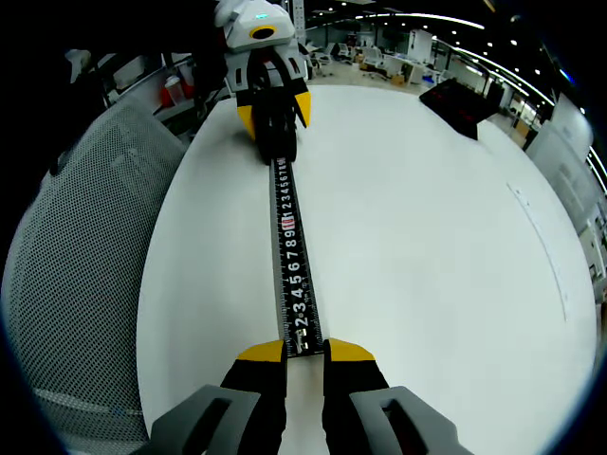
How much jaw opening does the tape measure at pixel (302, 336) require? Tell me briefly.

To fit around the tape measure at pixel (302, 336), the fingers should spread 2.5 centimetres.

